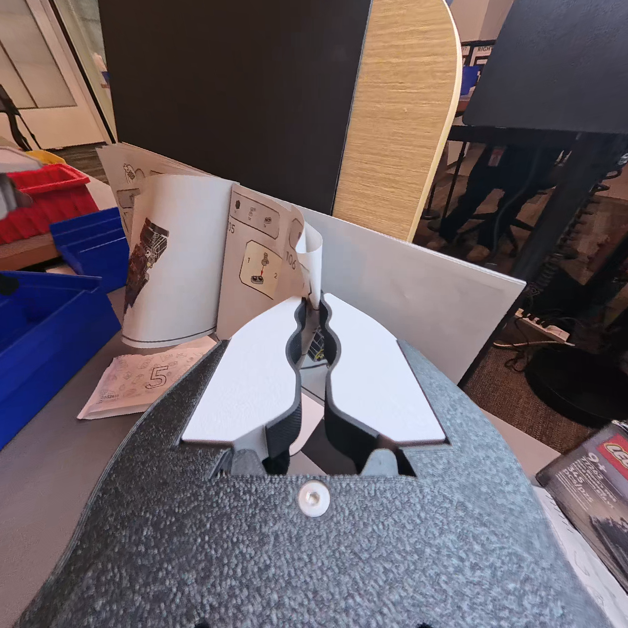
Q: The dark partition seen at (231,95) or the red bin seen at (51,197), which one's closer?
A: dark partition
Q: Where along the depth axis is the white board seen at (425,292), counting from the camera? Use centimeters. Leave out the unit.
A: 13.9
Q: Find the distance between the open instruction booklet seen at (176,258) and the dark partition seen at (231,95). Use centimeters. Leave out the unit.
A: 11.4
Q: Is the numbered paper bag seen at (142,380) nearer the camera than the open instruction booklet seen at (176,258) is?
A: no
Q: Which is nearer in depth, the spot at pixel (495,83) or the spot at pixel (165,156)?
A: spot at pixel (495,83)
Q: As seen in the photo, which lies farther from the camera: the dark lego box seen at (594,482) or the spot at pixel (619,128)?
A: dark lego box seen at (594,482)
